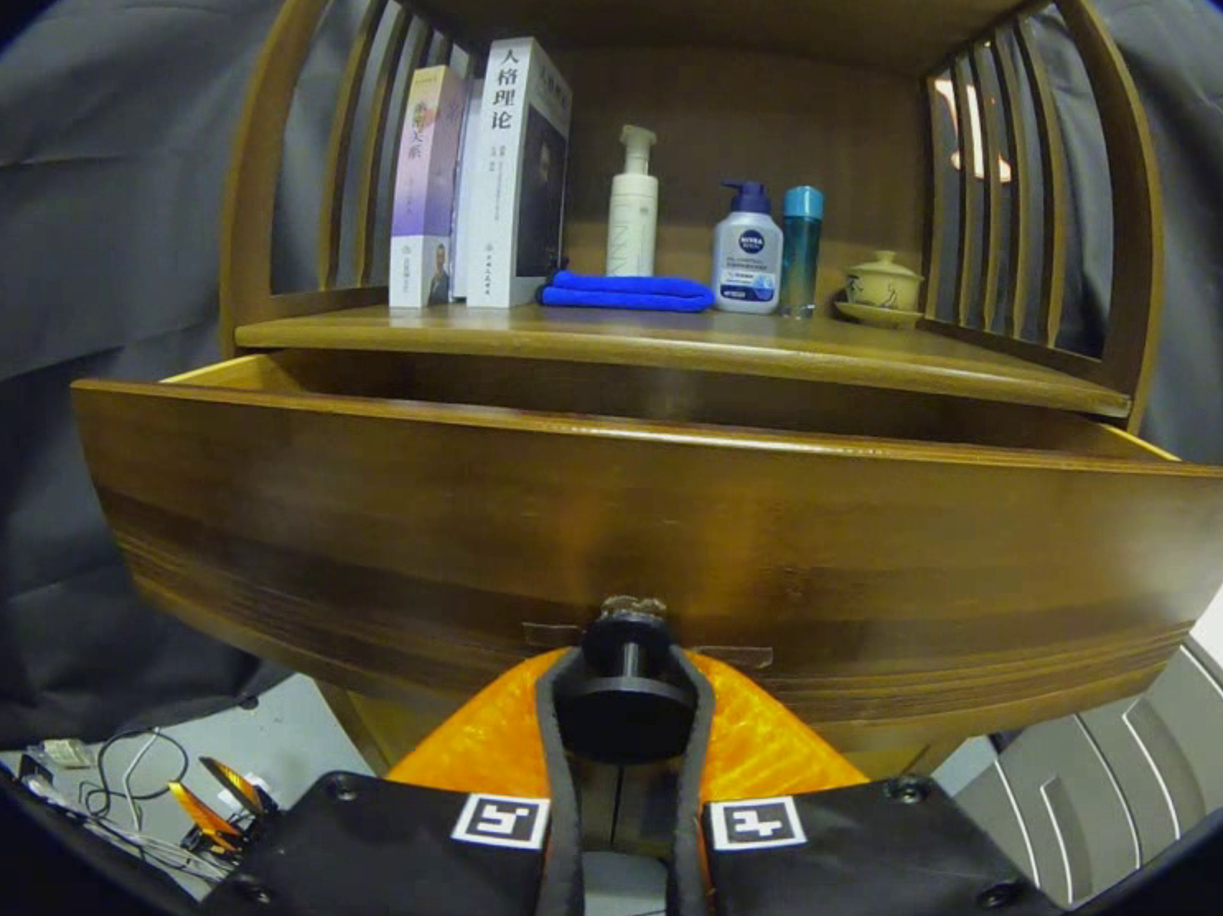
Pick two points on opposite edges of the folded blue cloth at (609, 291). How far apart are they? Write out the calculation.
Real size ~ 13.8 cm
Opposite edges: (541, 288), (716, 296)
Size in pixels = sqrt((716 - 541)**2 + (296 - 288)**2) = 175 px
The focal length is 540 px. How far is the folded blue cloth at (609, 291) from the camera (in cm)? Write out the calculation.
Distance = focal length * real size / size in pixels = 540 * 13.8 / 175 = 42.6 cm
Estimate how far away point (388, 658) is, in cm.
17.6
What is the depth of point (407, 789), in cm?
6.8
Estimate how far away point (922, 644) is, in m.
0.157
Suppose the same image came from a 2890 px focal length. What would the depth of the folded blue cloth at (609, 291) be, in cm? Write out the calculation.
Distance = focal length * real size / size in pixels = 2890 * 13.8 / 175 = 227.9 cm
